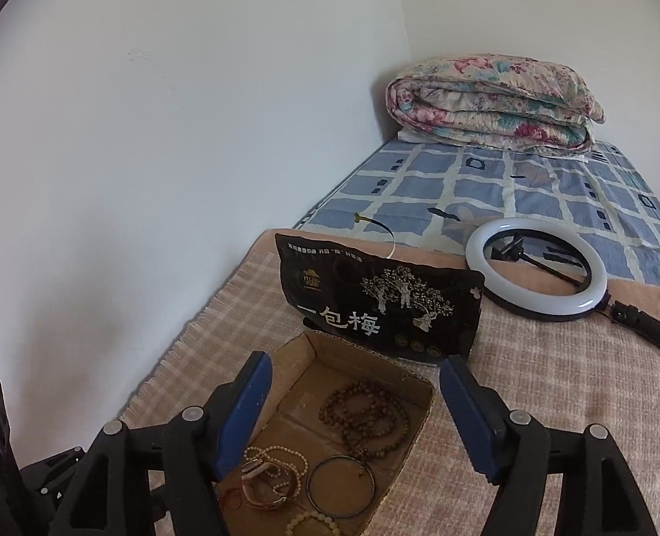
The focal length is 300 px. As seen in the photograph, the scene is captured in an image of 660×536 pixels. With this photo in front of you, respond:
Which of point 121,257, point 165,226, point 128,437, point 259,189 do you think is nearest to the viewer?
point 128,437

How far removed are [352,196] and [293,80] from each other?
1.047 ft

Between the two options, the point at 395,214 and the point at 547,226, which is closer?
the point at 547,226

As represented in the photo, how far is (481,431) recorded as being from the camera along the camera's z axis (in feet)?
0.224

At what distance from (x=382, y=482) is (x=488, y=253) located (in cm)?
36.4

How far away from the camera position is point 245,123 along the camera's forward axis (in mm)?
494

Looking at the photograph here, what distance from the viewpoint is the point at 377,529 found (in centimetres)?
18.3

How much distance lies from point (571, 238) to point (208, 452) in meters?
0.577

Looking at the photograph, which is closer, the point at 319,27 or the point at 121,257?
the point at 121,257

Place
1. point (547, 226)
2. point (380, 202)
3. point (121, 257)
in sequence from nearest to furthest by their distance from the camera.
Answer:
1. point (121, 257)
2. point (547, 226)
3. point (380, 202)

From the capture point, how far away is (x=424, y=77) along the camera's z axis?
755 millimetres

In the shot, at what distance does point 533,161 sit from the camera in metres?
0.710

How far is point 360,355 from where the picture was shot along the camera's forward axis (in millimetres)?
285

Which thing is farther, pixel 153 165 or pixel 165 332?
pixel 165 332

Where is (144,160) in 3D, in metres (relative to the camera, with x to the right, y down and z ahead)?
(-0.270, -0.155, 0.348)

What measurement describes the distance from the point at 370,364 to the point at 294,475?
0.139 metres

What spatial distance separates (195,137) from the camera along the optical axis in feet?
1.352

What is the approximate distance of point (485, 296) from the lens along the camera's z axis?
1.195 ft

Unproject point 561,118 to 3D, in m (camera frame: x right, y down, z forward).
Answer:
(0.696, -0.474, 0.614)

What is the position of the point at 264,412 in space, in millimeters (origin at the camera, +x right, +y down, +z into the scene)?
(-74, 157, 292)

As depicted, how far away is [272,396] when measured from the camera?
304 millimetres

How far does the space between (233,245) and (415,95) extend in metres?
0.751

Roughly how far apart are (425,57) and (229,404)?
4.934ft
